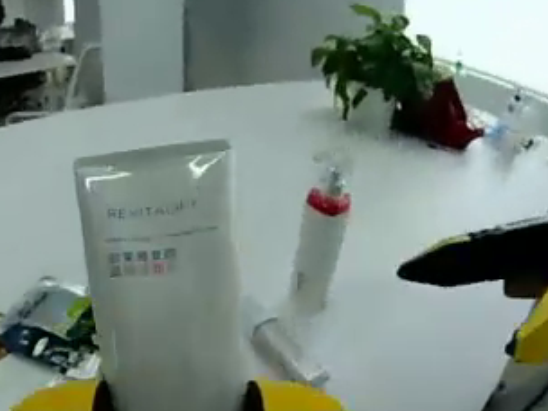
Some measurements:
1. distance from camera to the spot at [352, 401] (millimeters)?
316mm.
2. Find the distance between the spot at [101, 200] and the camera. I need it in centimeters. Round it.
9cm.
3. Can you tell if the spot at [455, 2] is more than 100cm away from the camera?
Yes.
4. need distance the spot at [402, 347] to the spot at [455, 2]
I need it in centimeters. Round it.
243cm.
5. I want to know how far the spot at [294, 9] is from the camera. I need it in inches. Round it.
112in.
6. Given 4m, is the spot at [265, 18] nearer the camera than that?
Yes.
